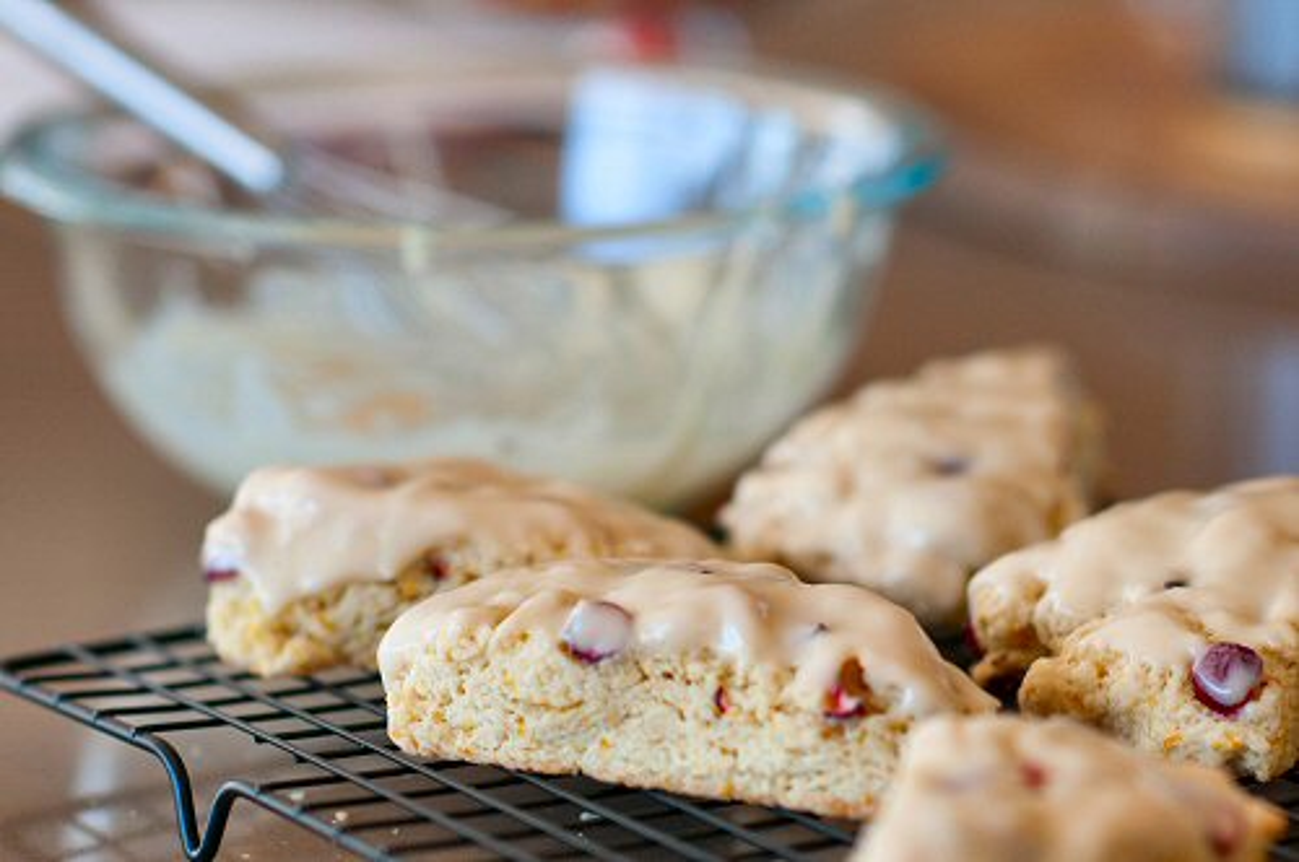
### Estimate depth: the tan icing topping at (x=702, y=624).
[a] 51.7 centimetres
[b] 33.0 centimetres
a

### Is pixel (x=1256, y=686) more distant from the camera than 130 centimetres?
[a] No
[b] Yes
a

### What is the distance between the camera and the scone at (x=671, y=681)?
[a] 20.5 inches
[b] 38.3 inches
a

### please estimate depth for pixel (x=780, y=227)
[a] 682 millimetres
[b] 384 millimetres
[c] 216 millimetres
a

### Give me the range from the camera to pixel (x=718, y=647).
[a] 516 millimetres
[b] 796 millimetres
a

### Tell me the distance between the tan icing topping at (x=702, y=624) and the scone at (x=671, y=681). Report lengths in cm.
1.1 centimetres

